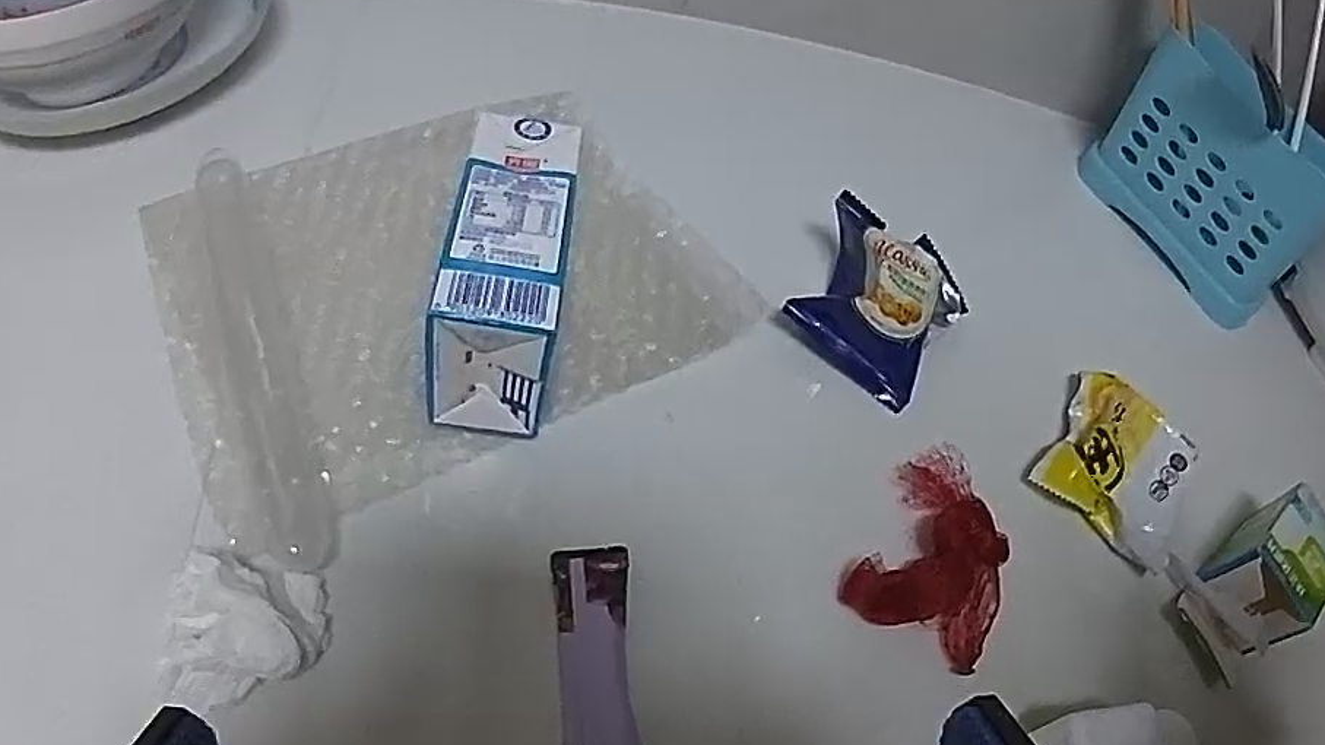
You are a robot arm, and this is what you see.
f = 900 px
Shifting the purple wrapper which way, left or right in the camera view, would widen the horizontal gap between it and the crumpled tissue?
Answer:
Right.
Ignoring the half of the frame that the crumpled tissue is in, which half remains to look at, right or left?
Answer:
Right.
